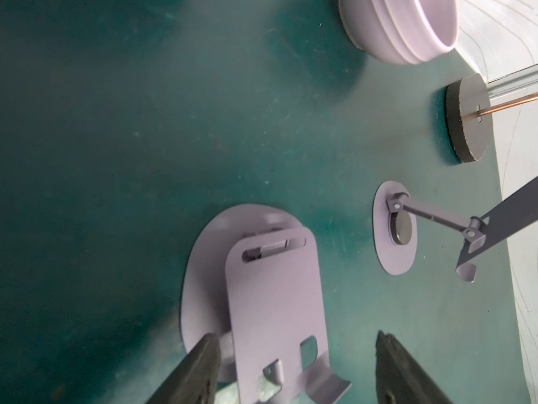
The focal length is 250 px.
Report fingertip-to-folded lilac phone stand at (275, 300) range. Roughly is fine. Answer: roughly 3 centimeters
